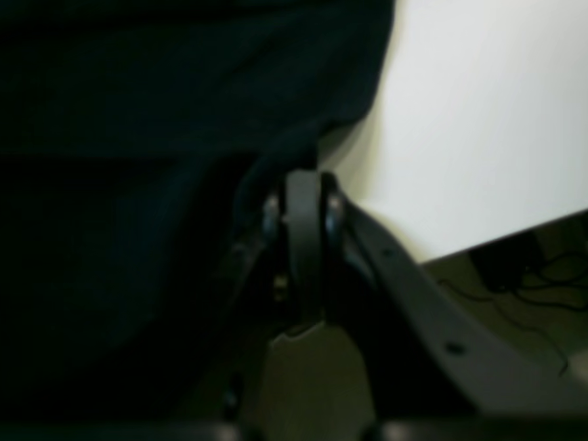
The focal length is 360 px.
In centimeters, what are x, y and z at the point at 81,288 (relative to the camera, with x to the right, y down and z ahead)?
(-6.4, 2.0, 11.2)

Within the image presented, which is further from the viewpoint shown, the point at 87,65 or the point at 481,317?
the point at 481,317

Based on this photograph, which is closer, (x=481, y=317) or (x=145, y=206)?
(x=145, y=206)

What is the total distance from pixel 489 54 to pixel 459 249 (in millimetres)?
76

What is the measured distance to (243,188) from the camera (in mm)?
110

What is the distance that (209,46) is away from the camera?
4.75 inches

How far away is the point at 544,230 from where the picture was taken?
2.970 feet

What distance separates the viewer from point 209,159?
11.2 centimetres

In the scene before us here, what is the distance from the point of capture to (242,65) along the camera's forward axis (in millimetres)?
120

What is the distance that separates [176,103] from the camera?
0.119 metres

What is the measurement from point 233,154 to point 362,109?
0.044 metres

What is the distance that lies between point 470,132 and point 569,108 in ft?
0.145

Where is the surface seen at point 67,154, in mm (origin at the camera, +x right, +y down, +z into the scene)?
(-69, -20, 115)

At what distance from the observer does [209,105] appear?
11.8 centimetres

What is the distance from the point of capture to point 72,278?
112 mm

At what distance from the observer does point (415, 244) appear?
4.94 inches

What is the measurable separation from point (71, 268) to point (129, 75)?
63 millimetres

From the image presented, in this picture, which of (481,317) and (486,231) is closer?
(486,231)

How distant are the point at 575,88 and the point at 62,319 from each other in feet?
0.654

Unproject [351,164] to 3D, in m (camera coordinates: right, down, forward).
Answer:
(0.020, -0.020, 0.125)

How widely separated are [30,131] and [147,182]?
0.133 ft
